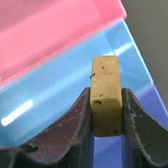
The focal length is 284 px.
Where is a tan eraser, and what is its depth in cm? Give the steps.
Position in the image: (105, 89)
Opposite edges: (90, 96), (121, 96)
Size in pixels = 121 - 90 = 31 px
Actual size ~ 1.4 cm
Depth = focal length * actual size / size in pixels = 284 * 1.4 / 31 = 12.8 cm
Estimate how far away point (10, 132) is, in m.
0.303
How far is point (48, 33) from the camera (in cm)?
30.7
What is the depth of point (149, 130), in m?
0.089
